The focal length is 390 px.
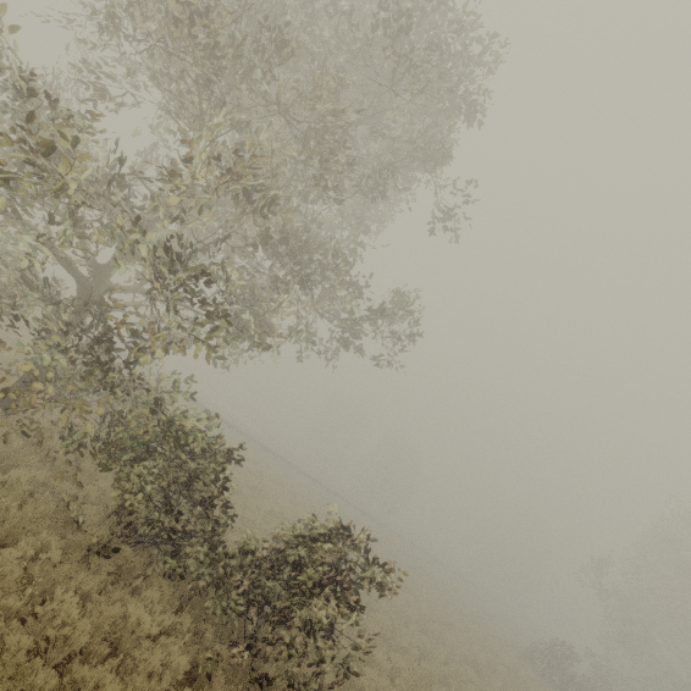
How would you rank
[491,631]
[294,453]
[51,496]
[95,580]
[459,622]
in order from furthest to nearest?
1. [294,453]
2. [491,631]
3. [459,622]
4. [51,496]
5. [95,580]

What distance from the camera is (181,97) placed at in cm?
813

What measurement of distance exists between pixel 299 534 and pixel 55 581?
4.35m

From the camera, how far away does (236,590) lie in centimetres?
868

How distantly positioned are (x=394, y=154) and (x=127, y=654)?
1221 cm

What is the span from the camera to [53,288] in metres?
12.7

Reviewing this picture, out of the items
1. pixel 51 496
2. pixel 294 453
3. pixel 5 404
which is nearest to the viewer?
pixel 51 496

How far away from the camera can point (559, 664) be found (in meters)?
27.4

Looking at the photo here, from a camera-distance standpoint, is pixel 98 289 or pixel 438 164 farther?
pixel 98 289

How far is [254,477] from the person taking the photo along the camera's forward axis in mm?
23447

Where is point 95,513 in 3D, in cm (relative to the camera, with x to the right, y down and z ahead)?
(-605, 406, 948)

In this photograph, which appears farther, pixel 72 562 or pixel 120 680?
pixel 72 562

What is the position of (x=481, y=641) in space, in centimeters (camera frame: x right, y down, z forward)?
(818, 1781, 2396)

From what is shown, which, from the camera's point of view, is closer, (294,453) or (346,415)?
(294,453)

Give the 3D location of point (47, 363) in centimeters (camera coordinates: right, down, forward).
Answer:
(-574, 34, 745)

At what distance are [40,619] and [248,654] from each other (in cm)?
356

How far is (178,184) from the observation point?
6.26m

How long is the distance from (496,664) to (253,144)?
28527 mm

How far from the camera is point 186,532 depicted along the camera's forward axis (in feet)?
28.6

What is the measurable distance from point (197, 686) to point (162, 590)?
1.87 meters
